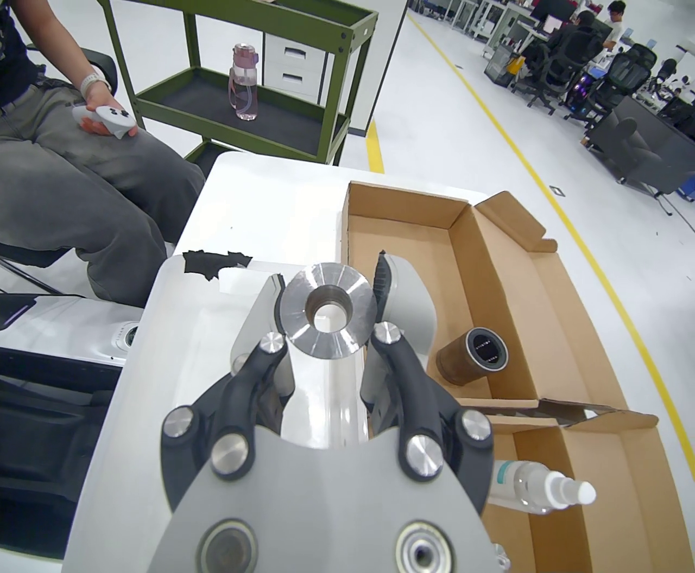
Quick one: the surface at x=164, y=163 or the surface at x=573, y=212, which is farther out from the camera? The surface at x=573, y=212
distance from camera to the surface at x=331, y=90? Around 2.1 feet
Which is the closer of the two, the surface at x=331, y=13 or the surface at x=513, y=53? The surface at x=331, y=13
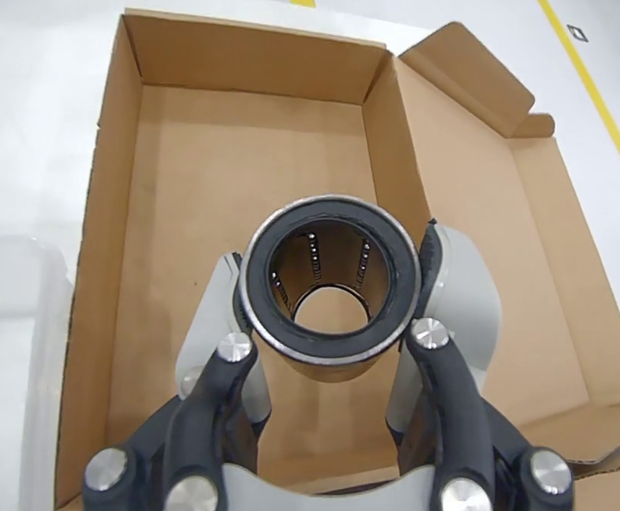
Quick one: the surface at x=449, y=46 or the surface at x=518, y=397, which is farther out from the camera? The surface at x=449, y=46
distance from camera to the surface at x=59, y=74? Around 1.1 feet
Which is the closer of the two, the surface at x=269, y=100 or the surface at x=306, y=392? The surface at x=306, y=392
